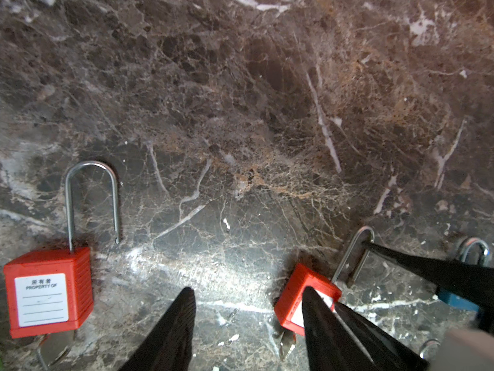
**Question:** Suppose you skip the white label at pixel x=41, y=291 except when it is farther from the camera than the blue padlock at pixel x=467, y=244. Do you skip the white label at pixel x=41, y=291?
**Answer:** yes

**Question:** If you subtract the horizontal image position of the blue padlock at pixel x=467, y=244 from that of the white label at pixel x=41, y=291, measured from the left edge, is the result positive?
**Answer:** no

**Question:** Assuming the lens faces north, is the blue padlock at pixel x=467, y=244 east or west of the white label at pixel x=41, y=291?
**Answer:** east

